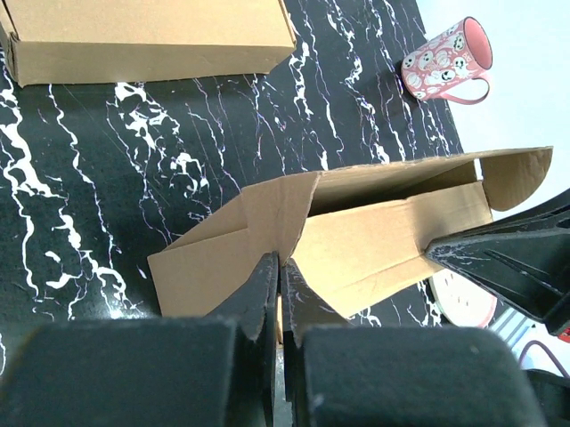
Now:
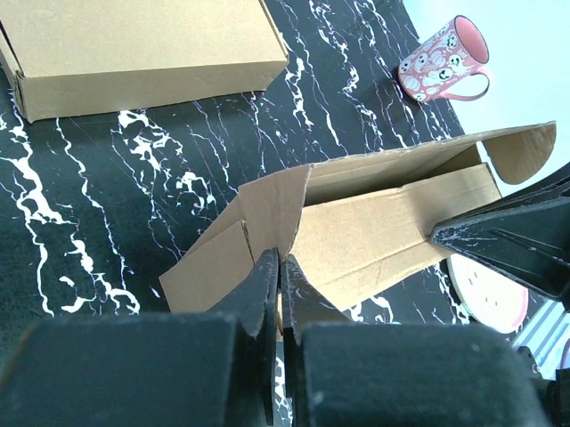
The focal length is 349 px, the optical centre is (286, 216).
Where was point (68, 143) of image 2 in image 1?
[60, 112]
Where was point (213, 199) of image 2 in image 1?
[206, 183]
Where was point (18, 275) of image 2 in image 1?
[2, 247]
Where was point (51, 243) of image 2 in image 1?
[38, 216]
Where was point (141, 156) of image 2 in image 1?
[136, 132]
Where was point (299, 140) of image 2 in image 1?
[297, 128]
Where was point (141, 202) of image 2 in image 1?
[133, 180]
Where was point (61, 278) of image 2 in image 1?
[46, 253]
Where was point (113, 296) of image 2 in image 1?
[99, 274]
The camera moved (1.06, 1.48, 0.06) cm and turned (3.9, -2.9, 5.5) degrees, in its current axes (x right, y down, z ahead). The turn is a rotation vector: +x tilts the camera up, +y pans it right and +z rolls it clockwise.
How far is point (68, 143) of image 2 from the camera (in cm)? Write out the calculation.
Same point in image 1: (60, 112)
Lens distortion: small
With the camera's turn undone = (60, 112) rotated by (-3.9, 2.9, -5.5) degrees = (80, 160)
Disparity in y = 160 − 143 = 17 px
Pixels from centre = 160 − 216 = -56 px
Depth = (focal length × move down − pixels from centre × move ahead) / disparity = (349 × 1.48 − (-56) × 0.06) / 17 = (516.52 − (-3.36)) / 17 = 519.88 / 17 = 30.6 cm
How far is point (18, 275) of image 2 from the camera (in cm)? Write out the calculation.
Same point in image 1: (2, 247)
Lens distortion: small
With the camera's turn undone = (2, 247) rotated by (-3.9, 2.9, -5.5) degrees = (33, 295)
Disparity in y = 295 − 275 = 20 px
Pixels from centre = 295 − 216 = 79 px
Depth = (focal length × move down − pixels from centre × move ahead) / disparity = (349 × 1.48 − 79 × 0.06) / 20 = (516.52 − 4.74) / 20 = 511.78 / 20 = 25.6 cm
